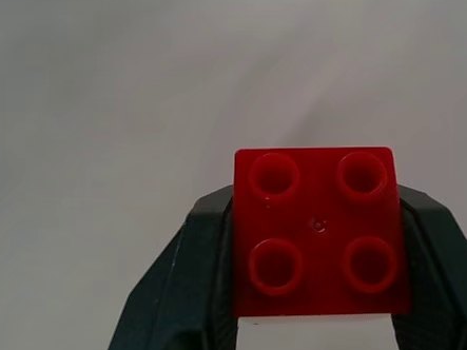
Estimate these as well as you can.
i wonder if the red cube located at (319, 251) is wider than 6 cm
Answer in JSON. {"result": false}
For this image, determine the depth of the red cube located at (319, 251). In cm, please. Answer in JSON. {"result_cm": 7.5}
